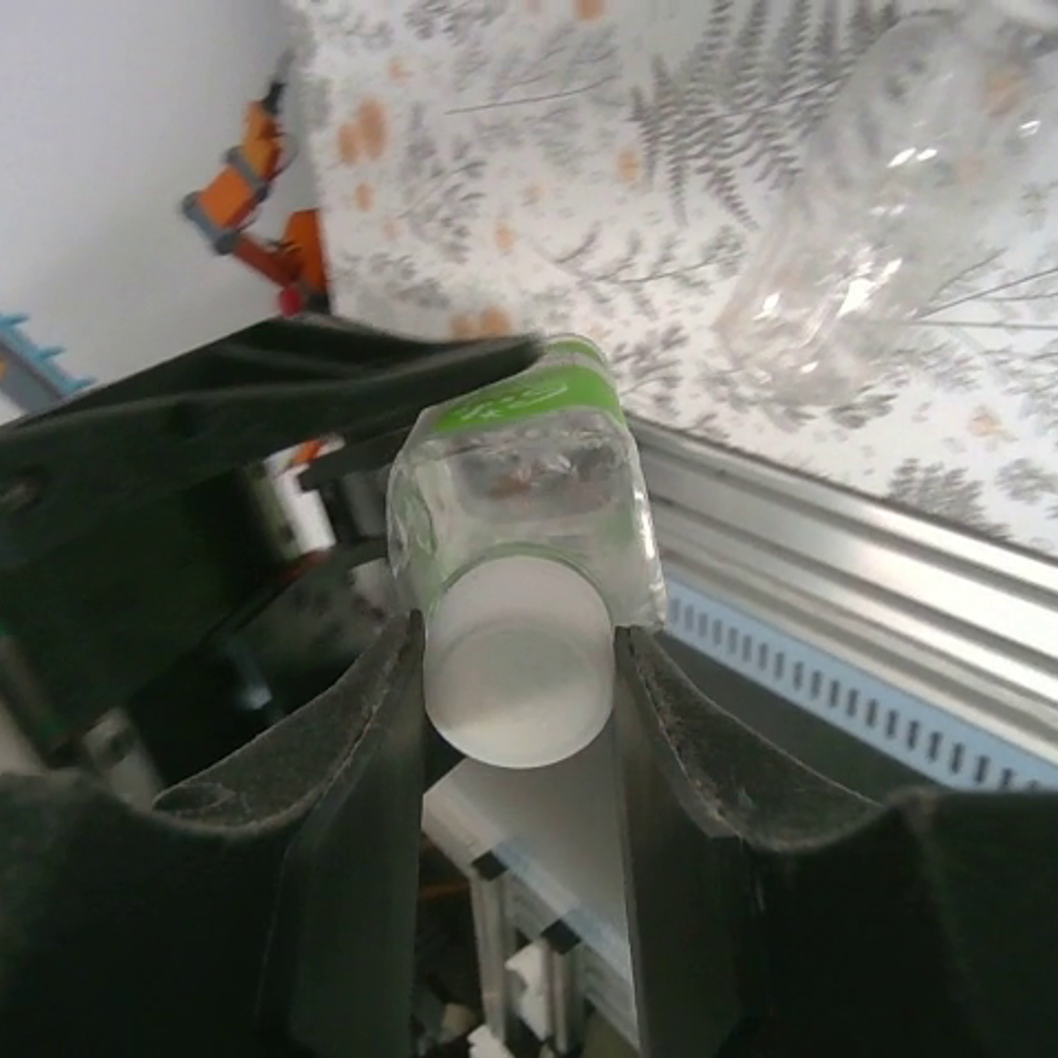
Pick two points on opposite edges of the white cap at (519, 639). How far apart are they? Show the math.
Real size: about 3.5 cm
Edge pixels: (519, 556), (519, 768)
Apparent size = 768 - 556 = 212 px
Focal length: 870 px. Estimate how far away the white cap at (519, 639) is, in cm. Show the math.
Distance = focal length * real size / apparent size = 870 * 3.5 / 212 = 14.4 cm
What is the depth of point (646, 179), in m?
0.431
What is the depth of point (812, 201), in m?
0.365
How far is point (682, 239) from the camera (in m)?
0.426
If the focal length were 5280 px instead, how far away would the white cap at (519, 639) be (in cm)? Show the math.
Distance = focal length * real size / apparent size = 5280 * 3.5 / 212 = 87.2 cm
